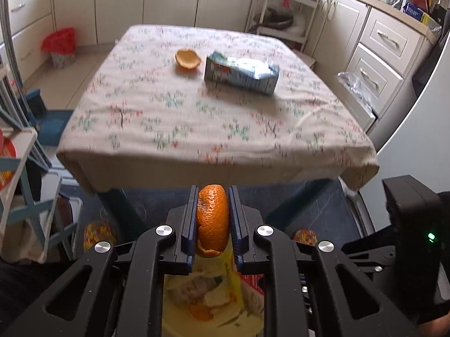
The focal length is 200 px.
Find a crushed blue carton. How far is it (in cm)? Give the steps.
Position in the image: (241, 75)
Endpoints: (205, 63), (277, 81)
Apparent size = sqrt((277 - 205)**2 + (81 - 63)**2) = 74 px
Physical size ~ 12.2 cm
Distance from the camera = focal length * physical size / apparent size = 200 * 12.2 / 74 = 33.0 cm
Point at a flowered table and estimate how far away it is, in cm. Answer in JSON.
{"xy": [179, 124], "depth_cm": 25.2}
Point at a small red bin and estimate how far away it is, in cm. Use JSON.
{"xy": [59, 44], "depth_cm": 94.9}
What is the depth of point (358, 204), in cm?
63.7
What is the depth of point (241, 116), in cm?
28.3
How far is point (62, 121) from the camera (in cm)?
70.9
